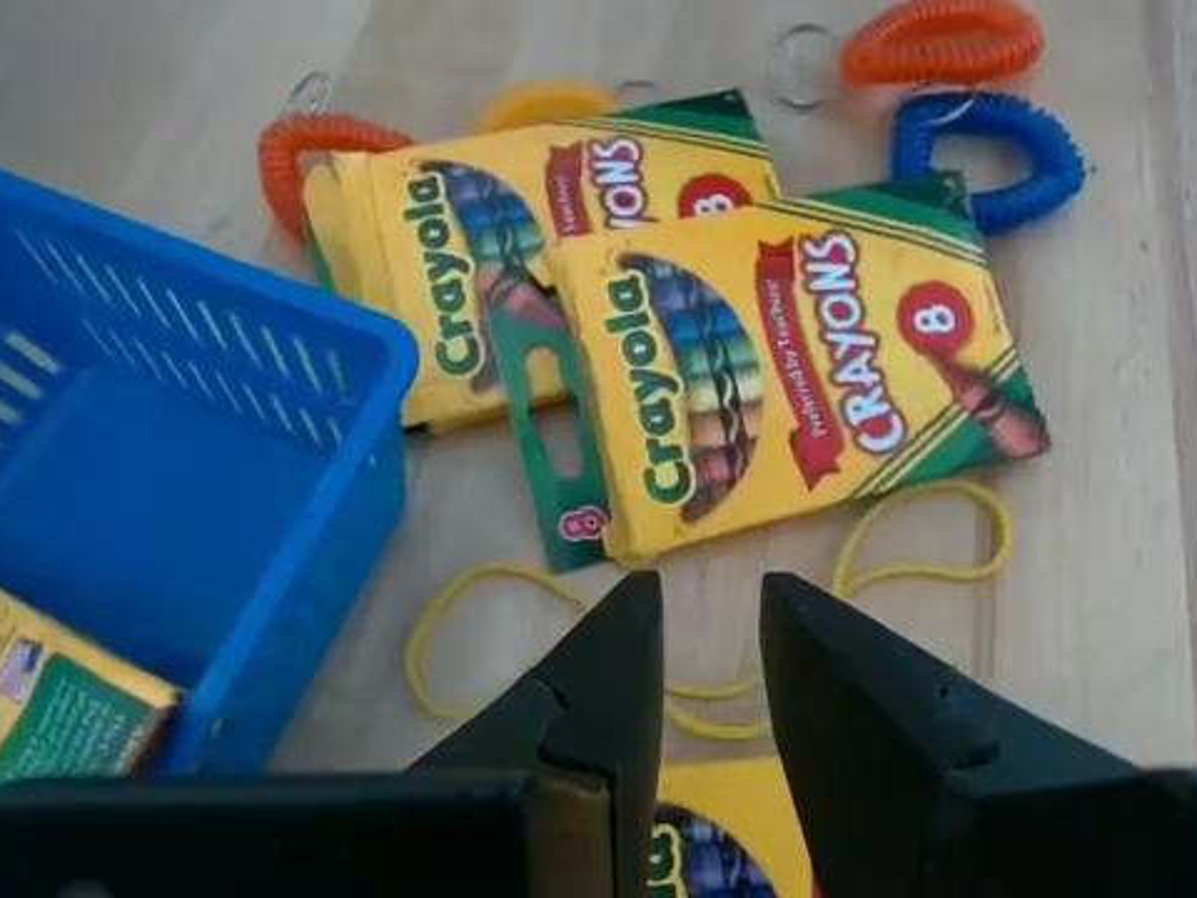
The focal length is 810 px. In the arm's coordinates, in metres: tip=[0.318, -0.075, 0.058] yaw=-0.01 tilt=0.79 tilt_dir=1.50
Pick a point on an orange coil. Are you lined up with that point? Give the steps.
Orange coil: at (958, 41)
Going straight down, the gripper lands at: (673, 676)
Error right in the image ≈ 0.081 m
Error up in the image ≈ 0.172 m
Image right, in the arm's axes = (cos(yaw), sin(yaw)) = (cos(-0.01), sin(-0.01)) = (1.000, -0.010)
Image up, in the arm's axes = (-sin(yaw), cos(yaw)) = (0.010, 1.000)
Move = error right × image right + error up × image up = 0.081 × (1.000, -0.010) + 0.172 × (0.010, 1.000) = (0.083, 0.171) m
Goal = tip + move = (0.318, -0.075) + (0.083, 0.171) = (0.401, 0.096) m
Distance to move = √(0.083² + 0.171²) = 0.190 m
Lined up (within 0.02 m)? 0.190 ≥ 0.02, so no
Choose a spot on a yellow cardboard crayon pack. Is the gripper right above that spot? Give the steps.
Yellow cardboard crayon pack: at (801, 362)
Going straight down, the gripper lands at: (673, 676)
Error right in the image ≈ 0.026 m
Error up in the image ≈ 0.061 m
Image right, in the arm's axes = (cos(yaw), sin(yaw)) = (cos(-0.01), sin(-0.01)) = (1.000, -0.010)
Image up, in the arm's axes = (-sin(yaw), cos(yaw)) = (0.010, 1.000)
Move = error right × image right + error up × image up = 0.026 × (1.000, -0.010) + 0.061 × (0.010, 1.000) = (0.027, 0.061) m
Goal = tip + move = (0.318, -0.075) + (0.027, 0.061) = (0.345, -0.014) m
Distance to move = √(0.027² + 0.061²) = 0.067 m
Lined up (within 0.02 m)? 0.067 ≥ 0.02, so no
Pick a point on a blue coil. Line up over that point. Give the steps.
Blue coil: at (968, 113)
Going straight down, the gripper lands at: (673, 676)
Error right in the image ≈ 0.083 m
Error up in the image ≈ 0.149 m
Image right, in the arm's axes = (cos(yaw), sin(yaw)) = (cos(-0.01), sin(-0.01)) = (1.000, -0.010)
Image up, in the arm's axes = (-sin(yaw), cos(yaw)) = (0.010, 1.000)
Move = error right × image right + error up × image up = 0.083 × (1.000, -0.010) + 0.149 × (0.010, 1.000) = (0.084, 0.148) m
Goal = tip + move = (0.318, -0.075) + (0.084, 0.148) = (0.402, 0.073) m
Distance to move = √(0.084² + 0.148²) = 0.170 m
Lined up to begin with (within 0.02 m)? 0.170 ≥ 0.02, so no
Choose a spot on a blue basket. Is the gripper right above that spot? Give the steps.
Blue basket: at (120, 400)
Going straight down, the gripper lands at: (673, 676)
Error right in the image ≈ -0.129 m
Error up in the image ≈ 0.062 m
Image right, in the arm's axes = (cos(yaw), sin(yaw)) = (cos(-0.01), sin(-0.01)) = (1.000, -0.010)
Image up, in the arm's axes = (-sin(yaw), cos(yaw)) = (0.010, 1.000)
Move = error right × image right + error up × image up = -0.129 × (1.000, -0.010) + 0.062 × (0.010, 1.000) = (-0.128, 0.063) m
Goal = tip + move = (0.318, -0.075) + (-0.128, 0.063) = (0.190, -0.012) m
Distance to move = √((-0.128)² + 0.063²) = 0.143 m
Lined up (within 0.02 m)? 0.143 ≥ 0.02, so no
